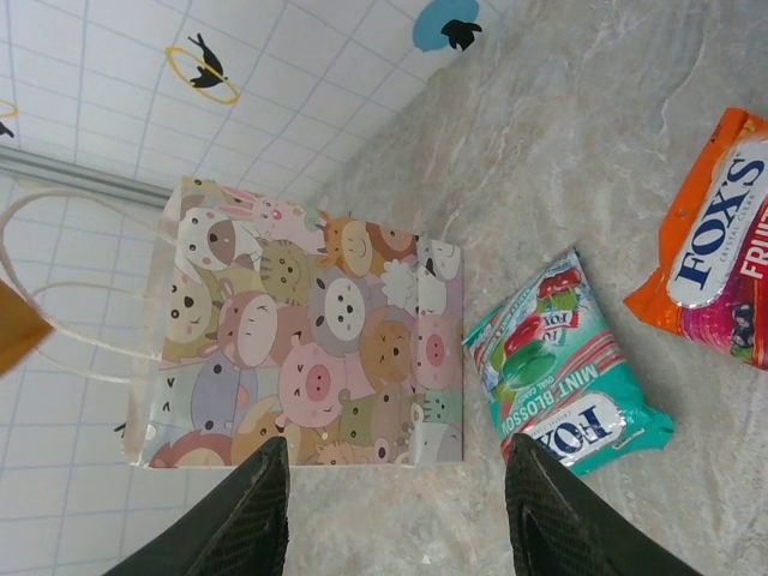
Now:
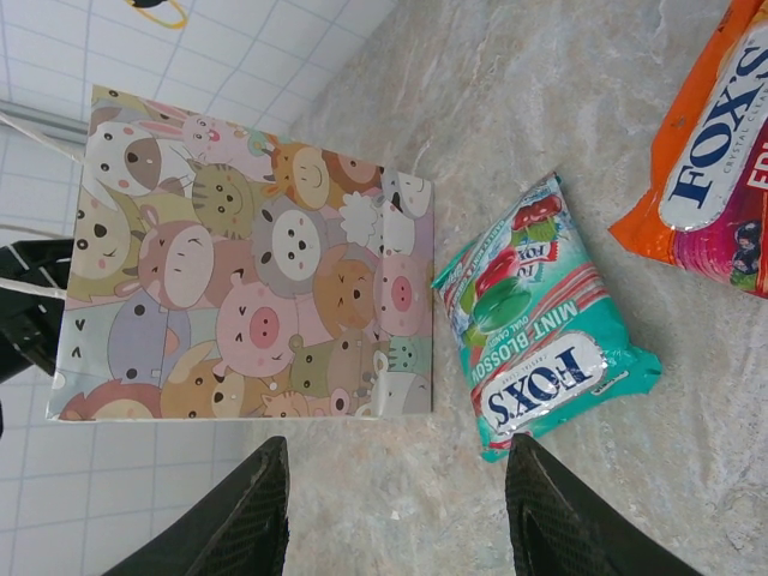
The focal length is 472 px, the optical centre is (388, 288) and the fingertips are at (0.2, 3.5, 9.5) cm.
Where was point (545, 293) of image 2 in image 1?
[569, 356]
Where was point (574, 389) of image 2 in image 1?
[596, 443]
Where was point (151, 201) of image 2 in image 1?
[228, 274]
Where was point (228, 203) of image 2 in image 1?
[289, 274]
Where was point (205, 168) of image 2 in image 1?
[270, 244]
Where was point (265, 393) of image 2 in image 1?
[318, 442]
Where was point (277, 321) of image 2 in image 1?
[329, 377]
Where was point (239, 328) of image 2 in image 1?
[297, 383]
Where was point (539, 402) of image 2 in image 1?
[564, 454]
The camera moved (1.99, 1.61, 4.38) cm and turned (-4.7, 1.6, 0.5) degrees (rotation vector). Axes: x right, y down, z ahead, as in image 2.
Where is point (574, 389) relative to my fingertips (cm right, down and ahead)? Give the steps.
In image 1: (596, 443)
Lens distortion: small
Corrected for the turn = (596, 443) rotated by (4.7, -1.6, -0.5) degrees = (577, 398)
Shift in y = 398 − 389 = 9 px, too small to triangulate
Estimated depth ≈ 26.2 cm
Right of the camera = (x − centre x) × depth / focal length = (574 − 388) × 26.2 / 472 = 10.3 cm
Down from the camera = (y − centre y) × depth / focal length = (389 − 288) × 26.2 / 472 = 5.6 cm
From the fingertips = (right, down, depth) − fingertips = (10.3, 5.6, 26.2) − (0.2, 3.5, 9.5) = (10.1, 2.1, 16.7) cm
Between the fingers? no
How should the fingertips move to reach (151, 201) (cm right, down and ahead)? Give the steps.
In image 1: (228, 274)
Lens distortion: small
Corrected for the turn = (228, 274) rotated by (4.7, -1.6, -0.5) degrees = (212, 236)
Shift in x = 212 − 151 = 61 px
Pixels from centre = 212 − 388 = -176 px
Depth = (focal length × move right − pixels from centre × move ahead) / shift = (472 × 1.99 − (-176) × 4.38) / 61 = (939.28 − (-770.88)) / 61 = 1710.16 / 61 = 28.0 cm
Right of the camera ≈ -14.2 cm
Down from the camera ≈ -5.3 cm
From the fingertips = (right, down, depth) − fingertips = (-14.2, -5.3, 28.0) − (0.2, 3.5, 9.5) = (-14.4, -8.8, 18.5) cm
Between the fingers? no
